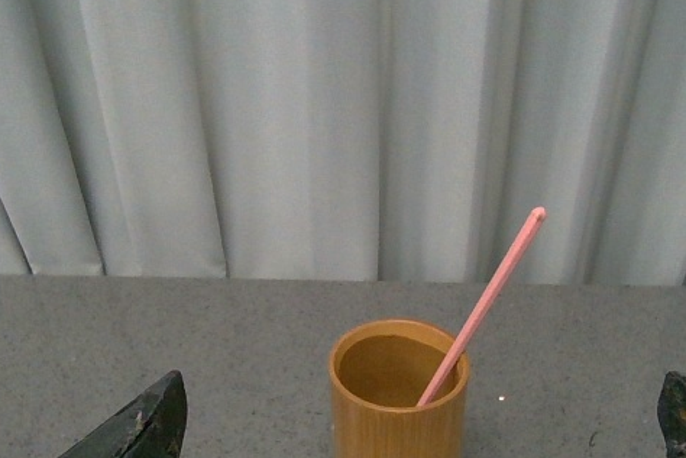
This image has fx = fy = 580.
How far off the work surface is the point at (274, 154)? 14.3 cm
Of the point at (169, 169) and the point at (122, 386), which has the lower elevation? the point at (122, 386)
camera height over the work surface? 35.7 cm
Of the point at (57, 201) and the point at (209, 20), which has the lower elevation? the point at (57, 201)
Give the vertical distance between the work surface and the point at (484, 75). 22.6 cm
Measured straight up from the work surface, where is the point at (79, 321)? 0.0 cm
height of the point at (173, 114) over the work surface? 19.0 cm
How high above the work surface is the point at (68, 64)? 22.9 cm
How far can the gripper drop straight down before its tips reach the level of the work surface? 28.6 cm
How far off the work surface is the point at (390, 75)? 21.6 cm
